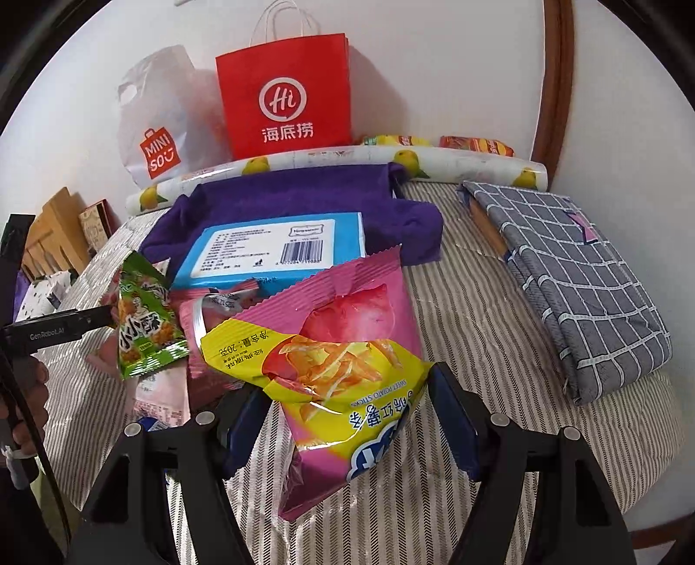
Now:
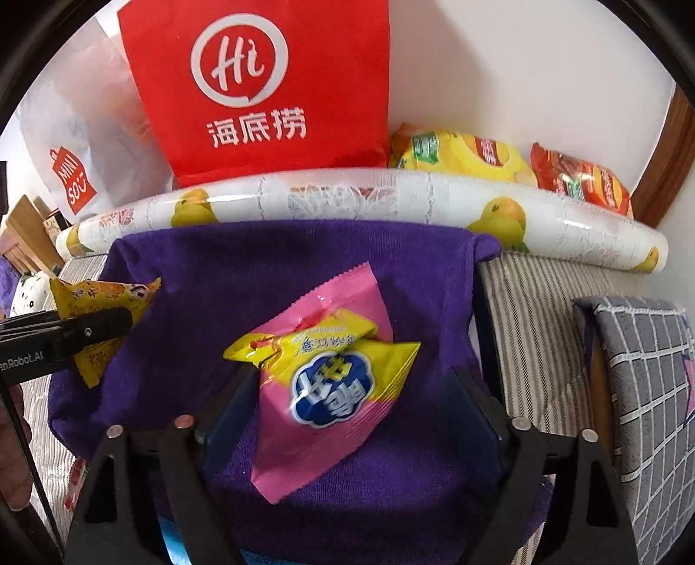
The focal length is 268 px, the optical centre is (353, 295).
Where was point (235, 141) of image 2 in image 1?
[276, 139]
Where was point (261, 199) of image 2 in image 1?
[294, 158]
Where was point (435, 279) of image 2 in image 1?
[373, 180]
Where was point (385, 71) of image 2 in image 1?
[347, 105]
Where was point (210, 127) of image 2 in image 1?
[263, 131]
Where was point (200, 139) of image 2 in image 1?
[257, 137]
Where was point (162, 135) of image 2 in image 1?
[233, 133]
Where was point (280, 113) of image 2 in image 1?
[301, 125]
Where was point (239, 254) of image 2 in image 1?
[281, 184]
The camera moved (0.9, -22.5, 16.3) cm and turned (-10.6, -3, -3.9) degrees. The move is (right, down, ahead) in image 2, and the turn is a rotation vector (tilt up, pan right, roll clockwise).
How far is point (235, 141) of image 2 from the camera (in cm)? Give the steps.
In image 1: (276, 139)
Lens distortion: too large to triangulate
Estimated depth ~ 19.2 cm
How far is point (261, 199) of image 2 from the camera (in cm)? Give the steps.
In image 1: (294, 158)
Lens distortion: too large to triangulate
Estimated depth ~ 18.1 cm
